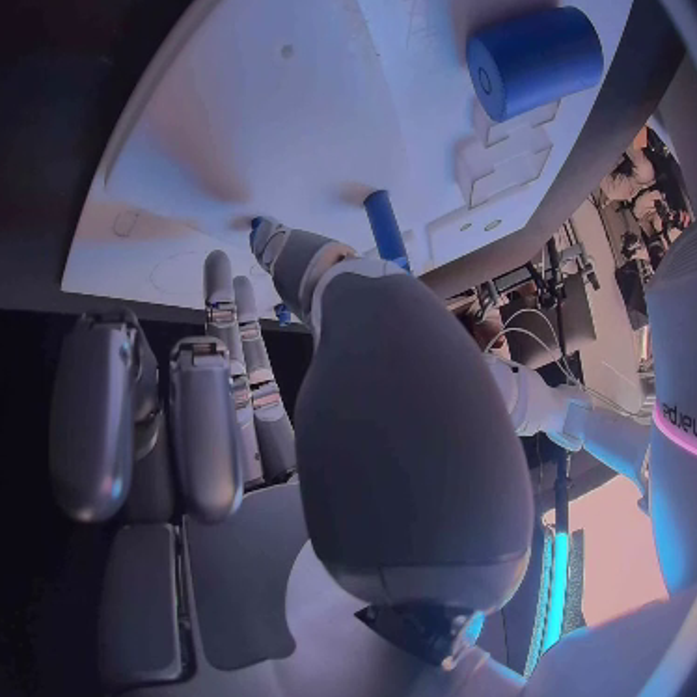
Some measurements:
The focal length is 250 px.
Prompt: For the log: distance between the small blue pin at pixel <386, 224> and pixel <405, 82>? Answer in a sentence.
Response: It comes to 6.4 cm.

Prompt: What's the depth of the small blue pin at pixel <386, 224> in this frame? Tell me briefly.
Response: Roughly 14.0 cm.

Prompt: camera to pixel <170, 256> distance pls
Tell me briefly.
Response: Depth: 13.9 cm.

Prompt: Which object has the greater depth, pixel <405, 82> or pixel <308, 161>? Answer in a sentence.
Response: Pixel <308, 161> is deeper.

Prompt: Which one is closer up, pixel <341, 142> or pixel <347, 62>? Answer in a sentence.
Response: The closer one is pixel <347, 62>.

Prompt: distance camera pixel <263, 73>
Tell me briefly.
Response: Depth: 6.7 cm.

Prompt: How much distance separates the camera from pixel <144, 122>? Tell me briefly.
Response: Depth: 5.5 cm.

